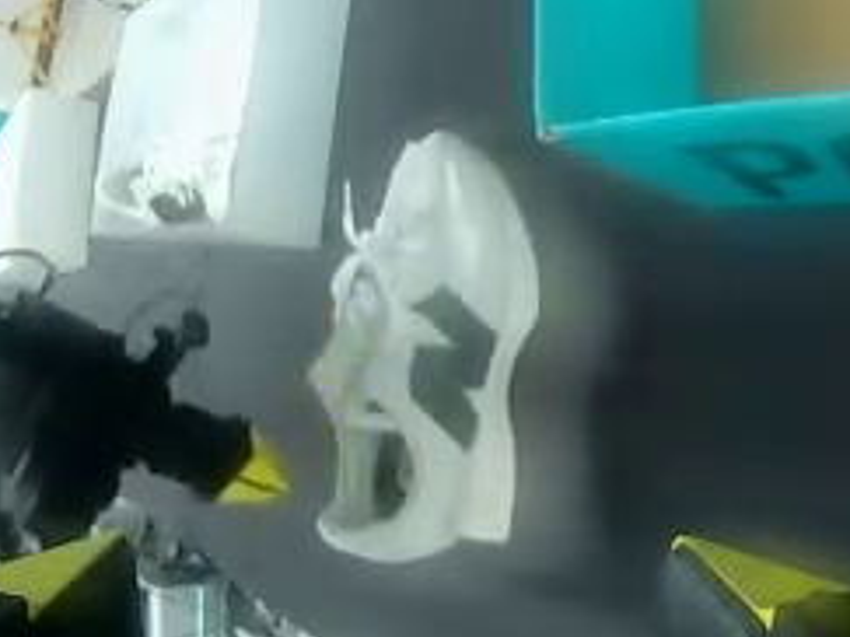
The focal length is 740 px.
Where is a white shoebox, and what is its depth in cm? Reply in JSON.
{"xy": [260, 26], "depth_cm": 60.7}
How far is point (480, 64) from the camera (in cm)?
53.8
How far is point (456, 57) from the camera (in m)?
0.558
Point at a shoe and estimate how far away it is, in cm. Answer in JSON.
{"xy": [438, 292], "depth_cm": 45.9}
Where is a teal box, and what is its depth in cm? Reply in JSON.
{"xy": [617, 47], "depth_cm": 33.2}
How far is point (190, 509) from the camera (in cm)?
82.2
